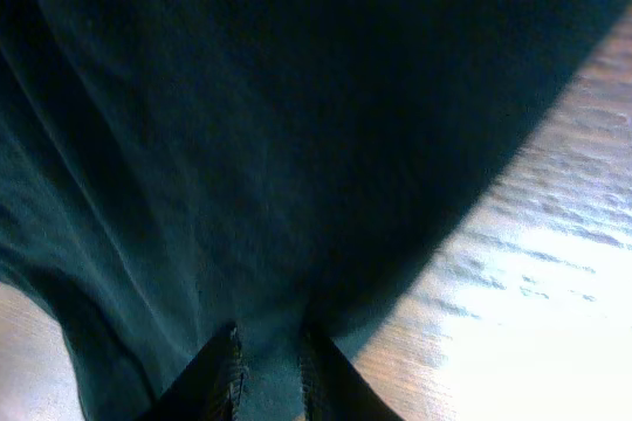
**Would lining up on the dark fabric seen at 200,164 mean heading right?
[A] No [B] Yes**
[A]

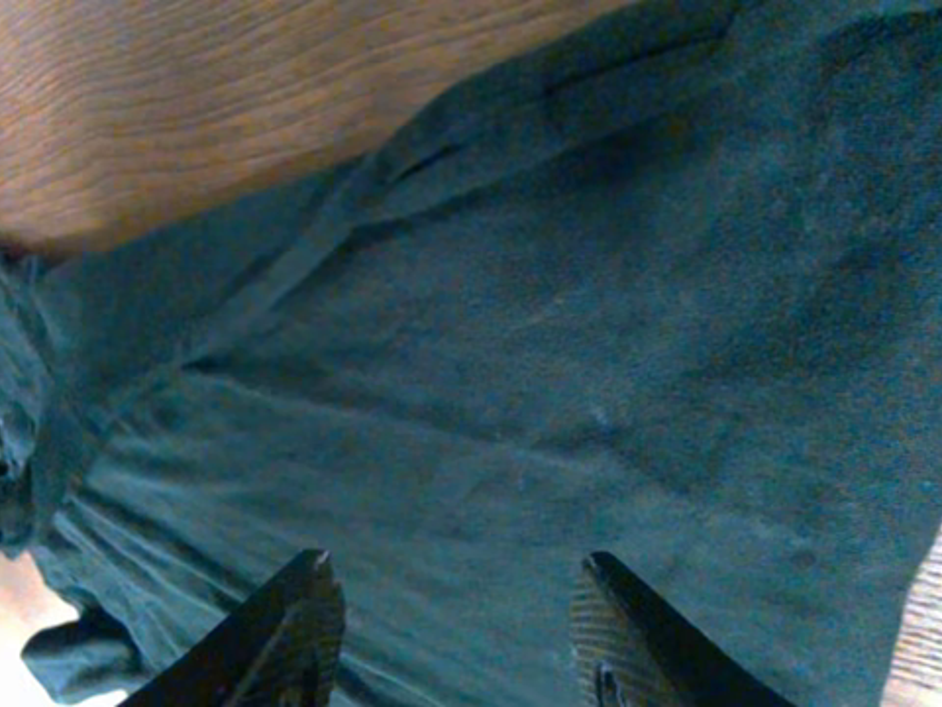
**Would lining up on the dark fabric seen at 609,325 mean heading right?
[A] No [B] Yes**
[B]

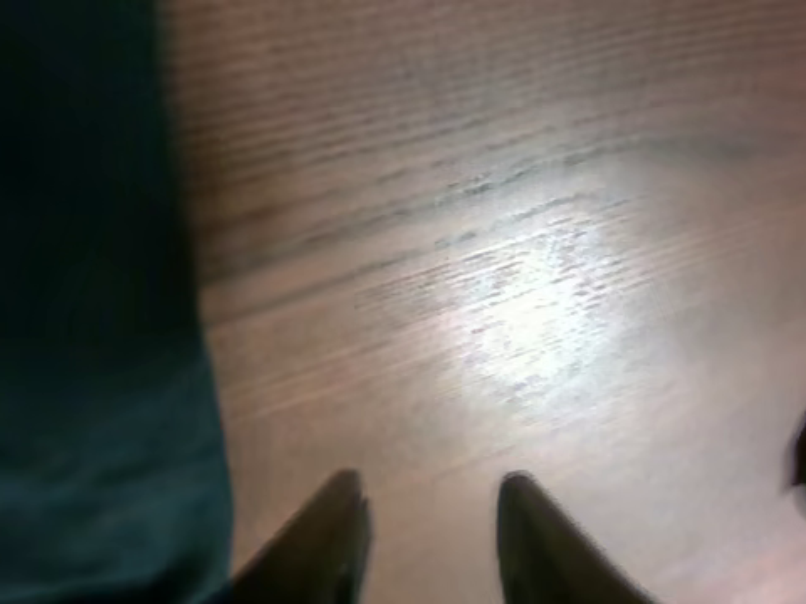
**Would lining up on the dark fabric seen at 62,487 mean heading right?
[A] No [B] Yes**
[A]

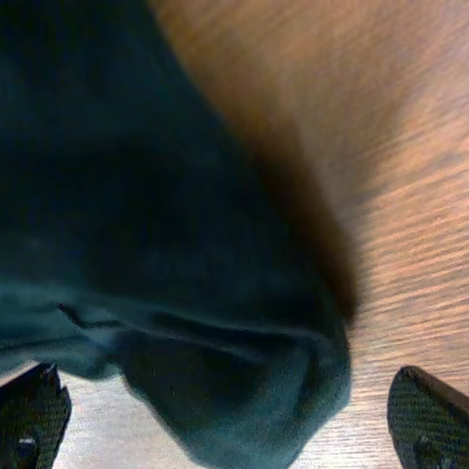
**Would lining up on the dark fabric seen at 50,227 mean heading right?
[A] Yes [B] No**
[B]

